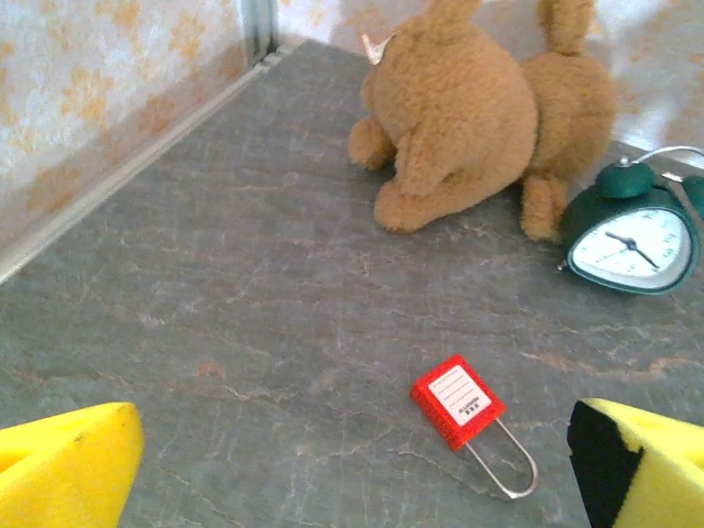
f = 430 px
Seen from the camera, does reaching the brown teddy bear at (472, 105) from its right put the hand between the dark green alarm clock at (631, 235) and the brown teddy bear at (472, 105)? -> yes
To protect a centred gripper from the dark green alarm clock at (631, 235), on which side should a bumper pad go, left or right? -> right
Which image half, left or right, should the arm drop a lid in so it is on the other side from the brown teddy bear at (472, 105)? -> left
